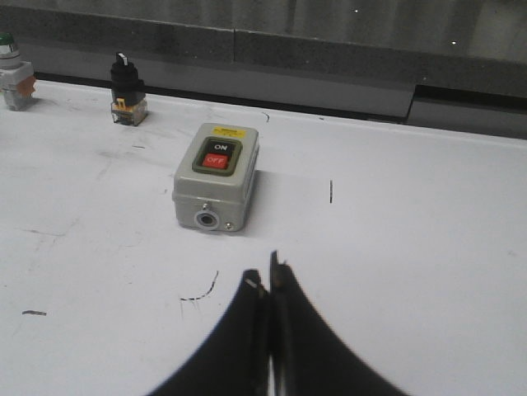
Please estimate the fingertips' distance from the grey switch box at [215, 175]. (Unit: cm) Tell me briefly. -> Around 20.7 cm to the grey switch box.
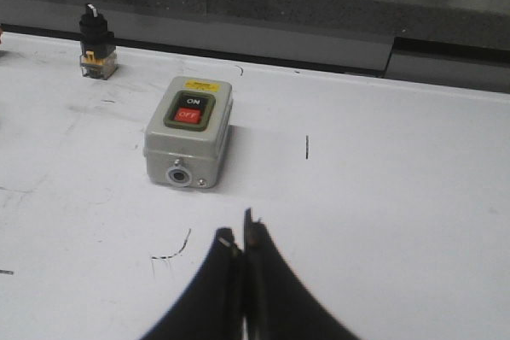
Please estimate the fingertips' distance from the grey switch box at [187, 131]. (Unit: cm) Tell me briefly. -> Around 20.7 cm to the grey switch box.
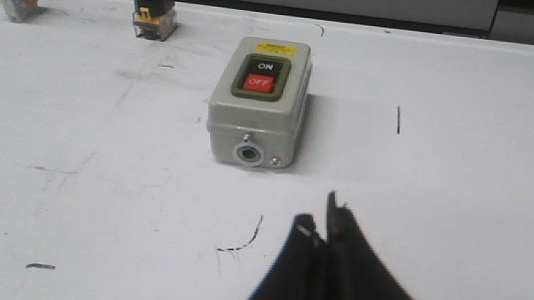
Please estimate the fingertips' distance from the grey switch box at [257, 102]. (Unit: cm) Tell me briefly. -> Around 20.6 cm to the grey switch box.
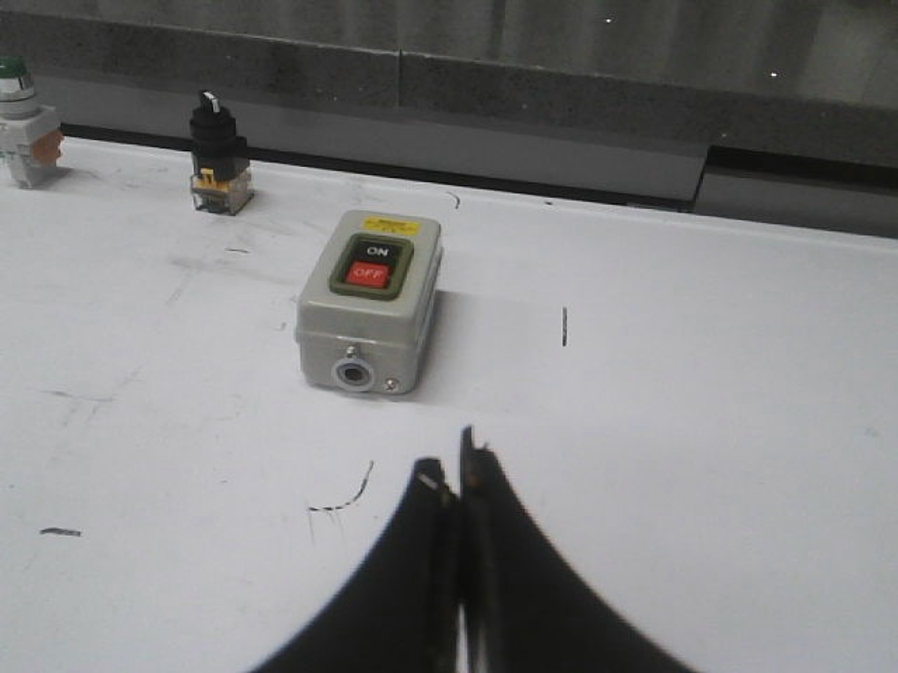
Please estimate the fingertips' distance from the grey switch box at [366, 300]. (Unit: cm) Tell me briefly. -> Around 20.6 cm to the grey switch box.
